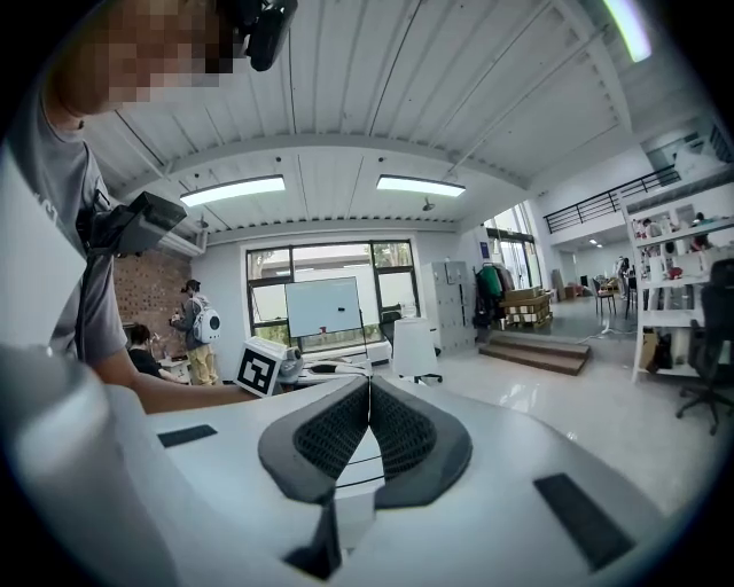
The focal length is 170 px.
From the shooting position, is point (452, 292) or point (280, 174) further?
point (452, 292)

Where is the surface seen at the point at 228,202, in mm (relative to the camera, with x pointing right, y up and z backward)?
(-2043, 1329, -1990)

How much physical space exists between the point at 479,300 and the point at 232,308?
4977mm

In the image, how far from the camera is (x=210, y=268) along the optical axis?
270.1cm

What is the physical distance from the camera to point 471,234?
411.2 cm

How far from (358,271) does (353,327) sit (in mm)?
1266

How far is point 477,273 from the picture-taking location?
3653 mm

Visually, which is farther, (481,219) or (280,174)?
(481,219)

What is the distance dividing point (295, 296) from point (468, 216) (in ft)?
13.008

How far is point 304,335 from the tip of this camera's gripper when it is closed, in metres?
2.842

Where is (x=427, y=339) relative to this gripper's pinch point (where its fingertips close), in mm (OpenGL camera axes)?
(204, -104, -440)

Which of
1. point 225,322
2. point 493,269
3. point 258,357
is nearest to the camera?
point 258,357

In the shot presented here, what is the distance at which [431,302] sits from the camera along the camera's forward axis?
10.746 feet

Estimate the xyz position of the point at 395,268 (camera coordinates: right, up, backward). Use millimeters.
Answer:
(610, 525, -3805)

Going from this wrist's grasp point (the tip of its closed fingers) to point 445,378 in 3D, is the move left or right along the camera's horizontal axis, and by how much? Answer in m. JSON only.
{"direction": "right", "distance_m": 1.156}

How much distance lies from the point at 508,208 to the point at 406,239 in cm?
218.9

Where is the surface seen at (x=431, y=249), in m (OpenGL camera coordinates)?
(1.467, 0.987, -3.782)

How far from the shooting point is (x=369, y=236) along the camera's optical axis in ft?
11.839

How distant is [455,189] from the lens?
1913 millimetres

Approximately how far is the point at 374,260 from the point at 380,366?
2145 mm

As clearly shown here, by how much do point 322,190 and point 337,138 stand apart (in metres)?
1.002

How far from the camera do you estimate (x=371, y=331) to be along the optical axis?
3.599 meters

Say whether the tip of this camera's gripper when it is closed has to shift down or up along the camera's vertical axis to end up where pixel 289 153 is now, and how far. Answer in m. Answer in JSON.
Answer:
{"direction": "up", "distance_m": 1.374}

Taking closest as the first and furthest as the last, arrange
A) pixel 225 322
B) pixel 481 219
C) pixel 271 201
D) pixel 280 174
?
pixel 280 174 < pixel 271 201 < pixel 225 322 < pixel 481 219

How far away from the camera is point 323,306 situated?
280.9cm

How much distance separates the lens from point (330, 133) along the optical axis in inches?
52.15

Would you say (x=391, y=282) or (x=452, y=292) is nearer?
(x=452, y=292)
